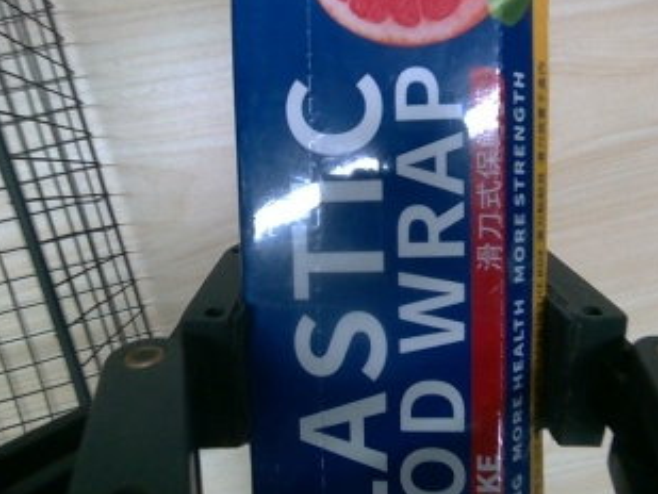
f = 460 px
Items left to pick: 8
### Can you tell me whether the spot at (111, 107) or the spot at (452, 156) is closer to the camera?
The spot at (452, 156) is closer.

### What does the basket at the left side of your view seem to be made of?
It seems to be made of thin dark metal wire.

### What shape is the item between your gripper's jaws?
It is a long rectangular box.

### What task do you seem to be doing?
Gripping a box of plastic food wrap

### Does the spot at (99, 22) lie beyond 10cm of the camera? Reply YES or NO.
YES

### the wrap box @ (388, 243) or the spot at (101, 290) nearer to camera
Should be the wrap box @ (388, 243).

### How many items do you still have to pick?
8 items

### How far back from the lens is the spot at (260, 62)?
I'd say 6.2cm.

